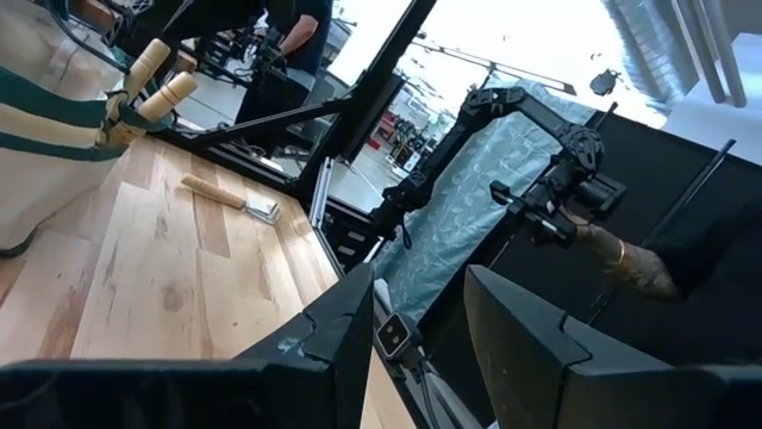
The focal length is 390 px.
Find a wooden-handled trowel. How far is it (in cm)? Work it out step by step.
Pixel: (263, 209)
Edge pixels: (184, 176), (279, 215)
Span in pixels = sqrt((279 - 184)^2 + (215 - 176)^2) = 103 px
Physical span ≈ 16.6 cm
Distance = focal length * physical span / span in pixels = 390 * 16.6 / 103 = 62.9 cm
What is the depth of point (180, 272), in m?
0.386
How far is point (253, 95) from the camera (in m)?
1.882
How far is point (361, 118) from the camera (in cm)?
78.4
